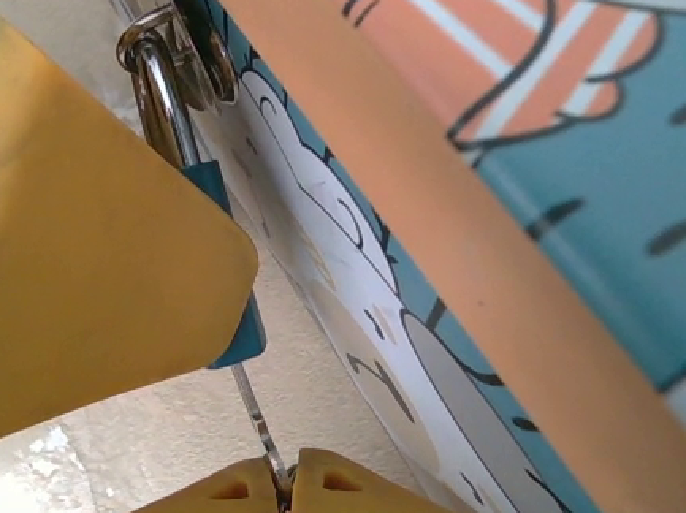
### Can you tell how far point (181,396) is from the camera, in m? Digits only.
0.134

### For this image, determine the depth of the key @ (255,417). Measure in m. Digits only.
0.127

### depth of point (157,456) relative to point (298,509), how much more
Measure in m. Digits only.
0.057

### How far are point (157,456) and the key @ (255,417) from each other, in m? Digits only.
0.024

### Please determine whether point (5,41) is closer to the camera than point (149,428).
Yep

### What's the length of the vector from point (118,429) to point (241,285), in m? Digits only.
0.076

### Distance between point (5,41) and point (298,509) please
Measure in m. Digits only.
0.058

